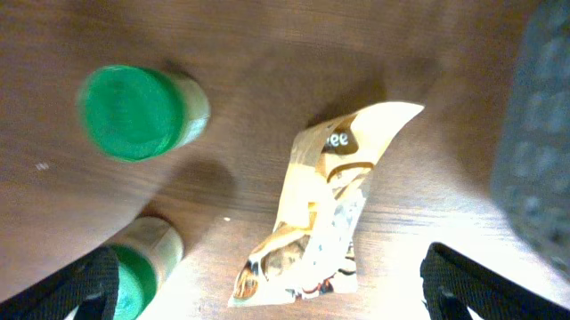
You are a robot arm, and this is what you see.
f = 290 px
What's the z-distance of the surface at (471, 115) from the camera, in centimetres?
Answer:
~26.1 centimetres
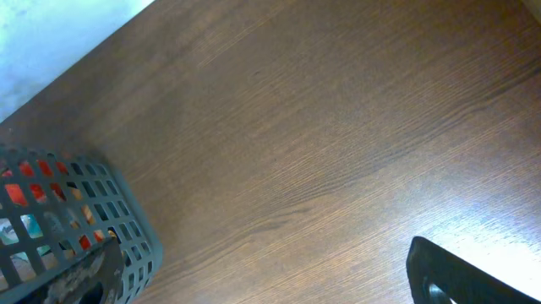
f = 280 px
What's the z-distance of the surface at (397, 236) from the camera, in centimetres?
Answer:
~37.2 centimetres
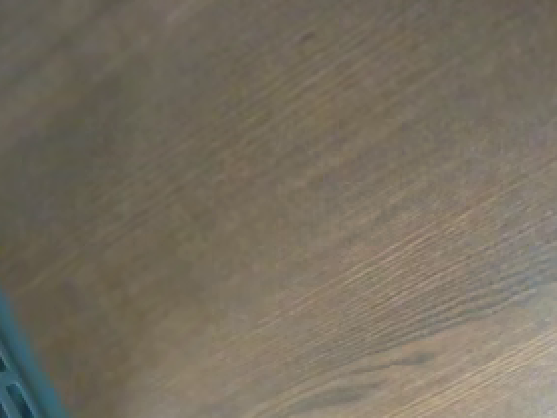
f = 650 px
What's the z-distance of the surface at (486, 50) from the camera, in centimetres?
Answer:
~38.7 centimetres
